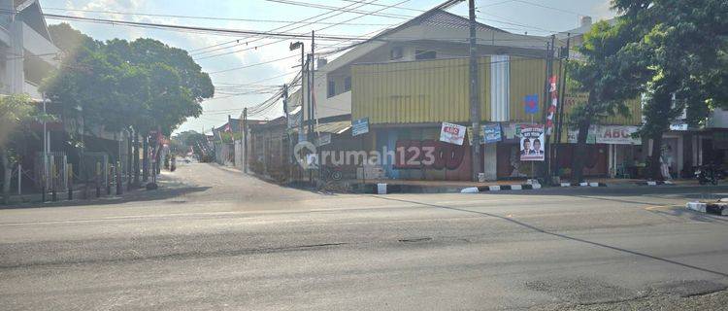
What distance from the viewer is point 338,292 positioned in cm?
512

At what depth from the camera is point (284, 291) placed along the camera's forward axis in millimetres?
5129

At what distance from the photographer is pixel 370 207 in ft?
40.6

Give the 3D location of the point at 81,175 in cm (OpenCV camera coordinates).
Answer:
(-1500, 105, 2564)

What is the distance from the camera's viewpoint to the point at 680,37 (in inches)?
645

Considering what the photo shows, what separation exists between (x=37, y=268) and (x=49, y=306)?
1739 mm

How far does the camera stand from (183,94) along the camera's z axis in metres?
24.1

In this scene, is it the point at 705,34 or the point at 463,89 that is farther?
the point at 463,89

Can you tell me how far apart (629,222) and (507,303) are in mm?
6248

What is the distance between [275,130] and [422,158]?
1495 cm

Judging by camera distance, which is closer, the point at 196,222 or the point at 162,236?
the point at 162,236

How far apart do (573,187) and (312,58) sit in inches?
553

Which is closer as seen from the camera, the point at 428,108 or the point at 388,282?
the point at 388,282

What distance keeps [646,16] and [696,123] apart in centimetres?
1002

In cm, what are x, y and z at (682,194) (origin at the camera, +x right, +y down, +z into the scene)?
(1057, 130, 1603)

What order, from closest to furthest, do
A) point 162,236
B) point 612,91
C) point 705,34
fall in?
point 162,236 → point 705,34 → point 612,91

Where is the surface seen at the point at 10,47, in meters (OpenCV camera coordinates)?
(-17.23, -5.27, 23.55)

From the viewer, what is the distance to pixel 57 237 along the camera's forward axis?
788cm

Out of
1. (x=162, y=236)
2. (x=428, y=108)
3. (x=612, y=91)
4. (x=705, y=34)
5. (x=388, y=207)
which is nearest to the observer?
(x=162, y=236)

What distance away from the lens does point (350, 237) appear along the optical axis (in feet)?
26.2

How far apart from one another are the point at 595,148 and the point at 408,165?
10.9 meters

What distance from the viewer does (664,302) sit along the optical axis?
489 centimetres

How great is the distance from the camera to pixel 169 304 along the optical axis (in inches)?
184
